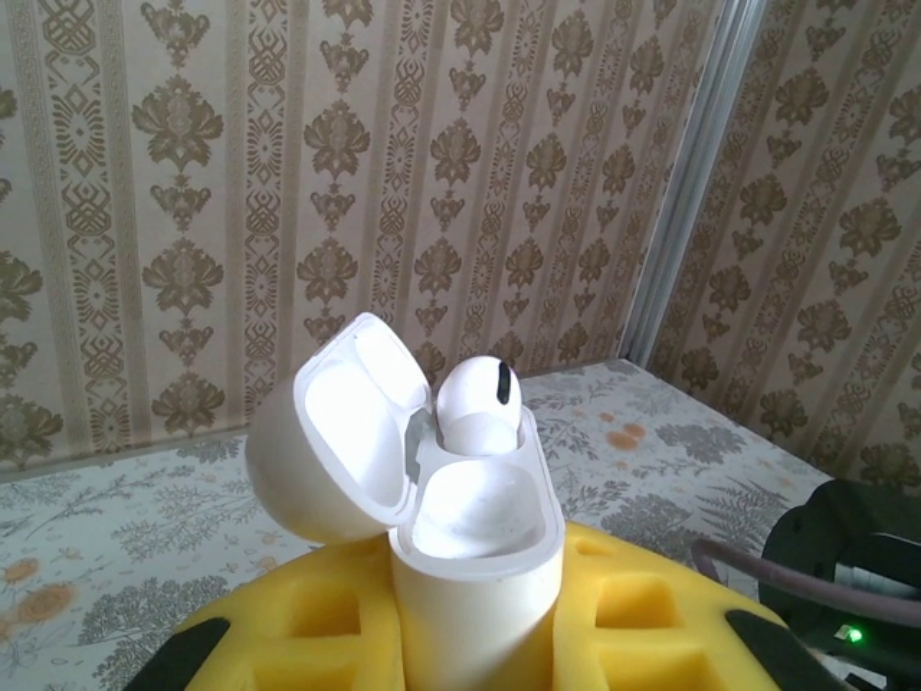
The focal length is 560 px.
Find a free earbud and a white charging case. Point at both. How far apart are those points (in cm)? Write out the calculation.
Free earbud: pixel (478, 406), depth ≈ 9.0 cm
White charging case: pixel (347, 459), depth ≈ 6.3 cm
Offset across the image ≈ 1.6 cm
Depth offset = 9.0 − 6.3 = 2.7 cm
Straight-line distance = √(offset across the image² + depth offset²) = √(1.6² + 2.7²) = 3.1 cm
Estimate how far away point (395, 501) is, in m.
0.066
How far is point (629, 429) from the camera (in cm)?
72.3
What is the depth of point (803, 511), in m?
0.243
